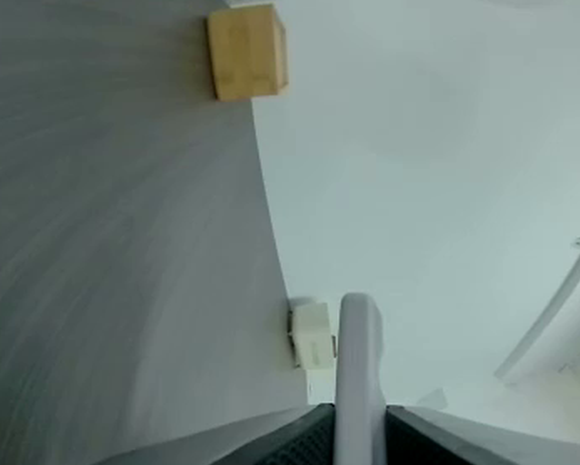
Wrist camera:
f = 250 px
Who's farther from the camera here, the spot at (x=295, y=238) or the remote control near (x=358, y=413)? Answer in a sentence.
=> In terms of distance to the camera, between the spot at (x=295, y=238) and the remote control near (x=358, y=413) the larger belongs to the spot at (x=295, y=238).
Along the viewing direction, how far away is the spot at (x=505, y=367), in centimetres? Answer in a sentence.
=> The camera sees the spot at (x=505, y=367) at a depth of 116.9 centimetres.
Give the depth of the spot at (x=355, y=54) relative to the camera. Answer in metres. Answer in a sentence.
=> Relative to the camera, the spot at (x=355, y=54) sits at a depth of 0.485 metres.
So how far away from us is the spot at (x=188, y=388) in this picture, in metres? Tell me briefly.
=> The spot at (x=188, y=388) sits 0.185 metres from the camera.
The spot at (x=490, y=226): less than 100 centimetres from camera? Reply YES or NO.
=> YES.
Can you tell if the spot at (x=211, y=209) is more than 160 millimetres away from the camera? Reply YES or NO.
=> YES.
